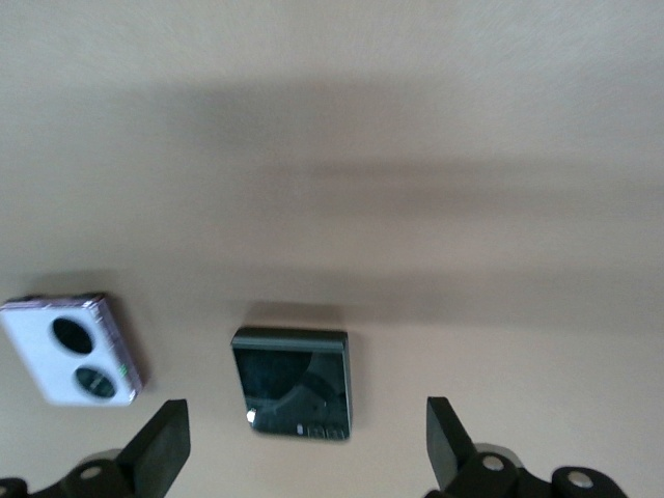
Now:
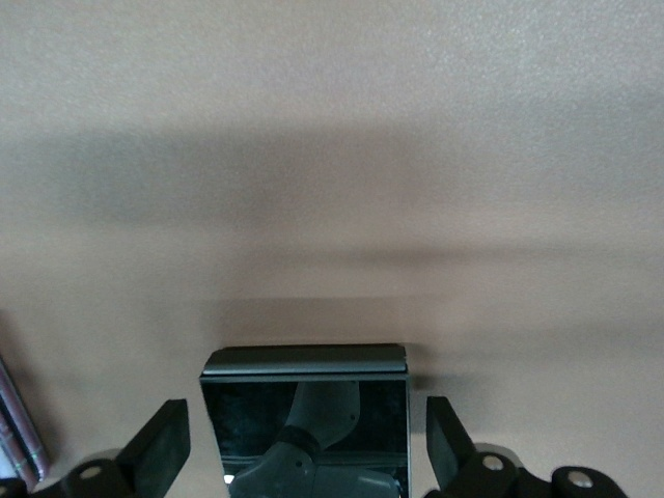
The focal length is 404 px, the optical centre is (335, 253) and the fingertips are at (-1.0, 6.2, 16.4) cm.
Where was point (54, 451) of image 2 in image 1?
[146, 377]
